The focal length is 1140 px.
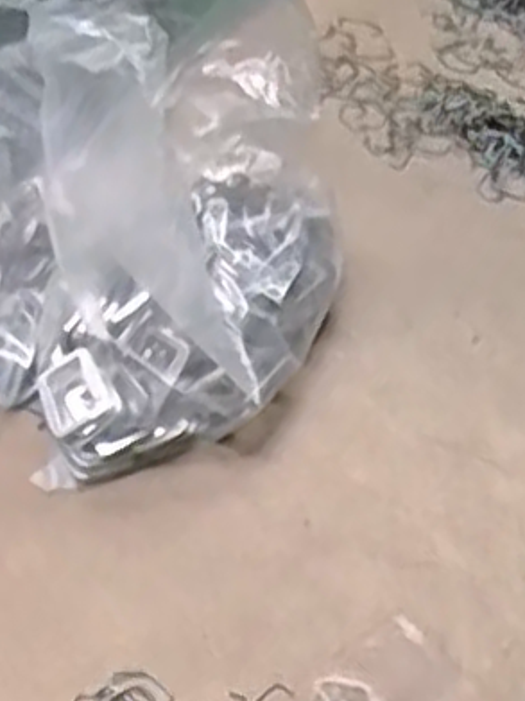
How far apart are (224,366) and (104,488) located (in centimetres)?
9.9

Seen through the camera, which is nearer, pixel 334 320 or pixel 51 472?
pixel 51 472

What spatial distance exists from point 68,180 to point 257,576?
24.8 cm

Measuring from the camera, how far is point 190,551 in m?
0.58

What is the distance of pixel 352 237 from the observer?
799 mm

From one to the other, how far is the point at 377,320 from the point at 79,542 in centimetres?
25.4

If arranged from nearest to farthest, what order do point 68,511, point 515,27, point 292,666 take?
point 292,666 → point 68,511 → point 515,27

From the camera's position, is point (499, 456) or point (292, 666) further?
point (499, 456)

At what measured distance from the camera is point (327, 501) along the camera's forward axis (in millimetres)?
611

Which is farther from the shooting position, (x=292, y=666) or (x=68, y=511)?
(x=68, y=511)

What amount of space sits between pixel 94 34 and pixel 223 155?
0.12 metres

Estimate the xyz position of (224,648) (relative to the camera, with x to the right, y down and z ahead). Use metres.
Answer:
(-0.018, 0.142, 0.534)

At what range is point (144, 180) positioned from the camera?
0.65 metres

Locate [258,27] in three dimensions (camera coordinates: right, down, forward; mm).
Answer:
(-3, -191, 705)

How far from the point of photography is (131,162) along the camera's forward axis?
642 mm

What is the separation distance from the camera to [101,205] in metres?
0.65

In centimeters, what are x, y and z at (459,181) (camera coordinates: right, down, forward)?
(14.3, -12.1, 85.9)

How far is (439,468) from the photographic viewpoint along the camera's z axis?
2.068 ft

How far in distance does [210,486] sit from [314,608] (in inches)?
3.91

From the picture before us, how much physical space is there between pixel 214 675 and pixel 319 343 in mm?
252

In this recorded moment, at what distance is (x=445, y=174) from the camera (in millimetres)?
867

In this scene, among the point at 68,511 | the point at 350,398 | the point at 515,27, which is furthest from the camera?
the point at 515,27

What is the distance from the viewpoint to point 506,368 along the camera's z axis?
0.70 meters
